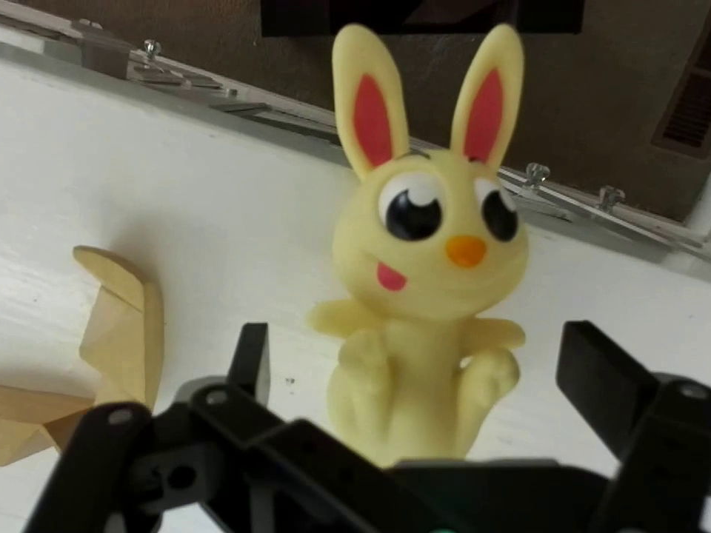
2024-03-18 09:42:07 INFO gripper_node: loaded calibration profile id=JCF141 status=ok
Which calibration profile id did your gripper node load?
The gripper node loaded calibration profile JCF141.
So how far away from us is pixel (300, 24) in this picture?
1025 millimeters, roughly.
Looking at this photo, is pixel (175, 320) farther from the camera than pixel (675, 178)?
Nope
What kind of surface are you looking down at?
It is a smooth white surface, with a brown floor visible beyond its edge.
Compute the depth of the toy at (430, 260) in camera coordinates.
I'd say 140 millimeters.
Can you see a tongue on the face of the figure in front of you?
Yes, you can.
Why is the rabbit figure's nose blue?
The rabbit figure's nose is actually orange, not blue.
